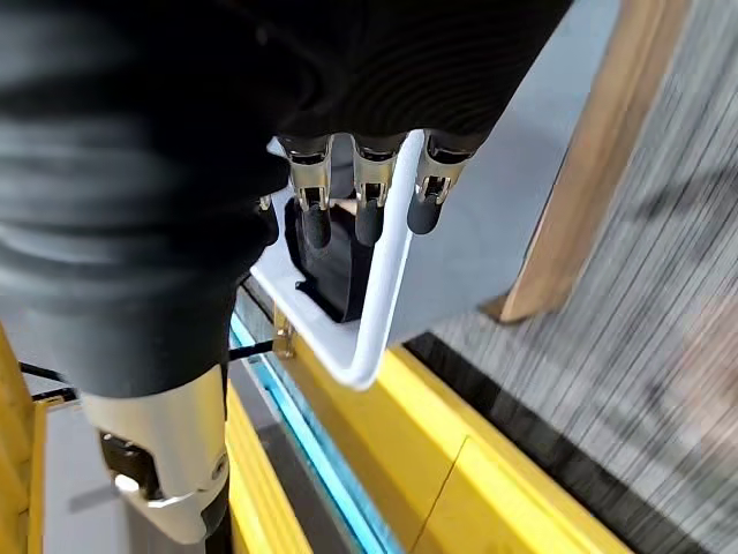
viewer distance to pixel (354, 434) (mm) = 774
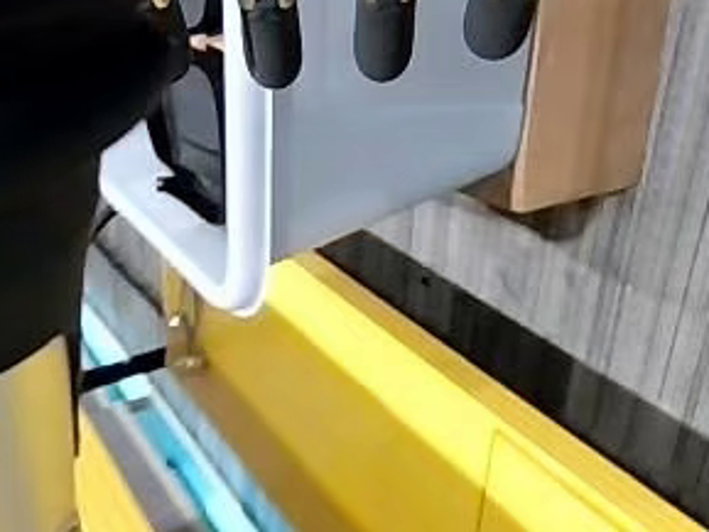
viewer distance to pixel (668, 508) (mm) = 546
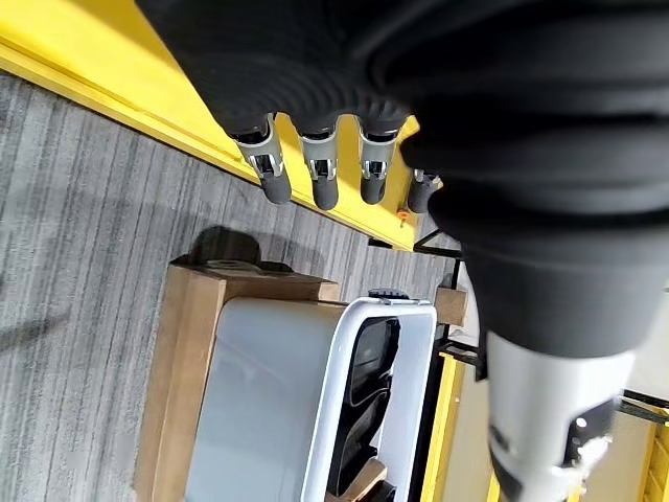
viewer distance to pixel (302, 260) (mm) = 805
